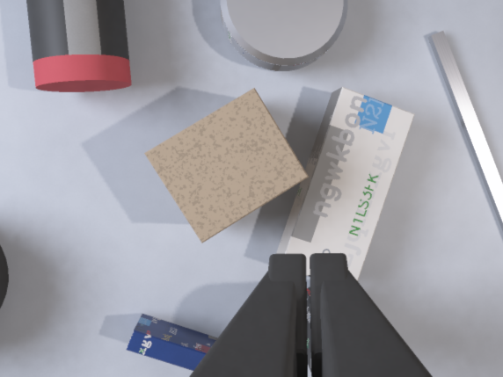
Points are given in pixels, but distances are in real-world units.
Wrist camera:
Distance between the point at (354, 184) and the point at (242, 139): 9.0 cm
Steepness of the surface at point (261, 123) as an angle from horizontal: 0°
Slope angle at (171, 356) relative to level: 0°
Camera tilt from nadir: 5°
